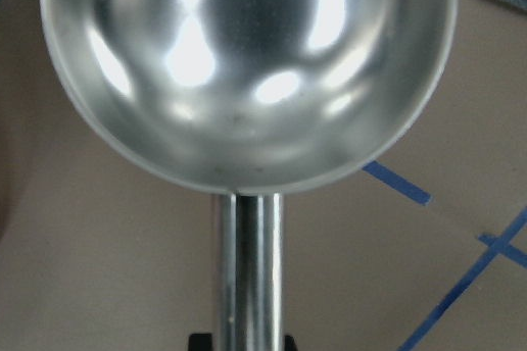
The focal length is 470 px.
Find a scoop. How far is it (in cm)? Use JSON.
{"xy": [248, 16], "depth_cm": 12.2}
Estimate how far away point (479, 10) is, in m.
0.30
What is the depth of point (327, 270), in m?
0.35
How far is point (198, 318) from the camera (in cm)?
35.9
